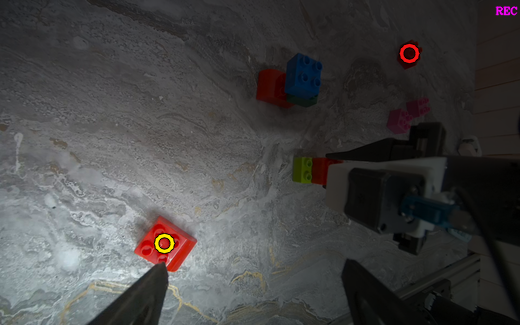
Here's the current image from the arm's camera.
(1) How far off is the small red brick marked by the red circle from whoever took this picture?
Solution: 32.9 cm
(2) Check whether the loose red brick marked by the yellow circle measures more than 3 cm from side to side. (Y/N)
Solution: Y
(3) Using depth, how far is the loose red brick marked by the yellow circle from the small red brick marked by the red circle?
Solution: 47.3 cm
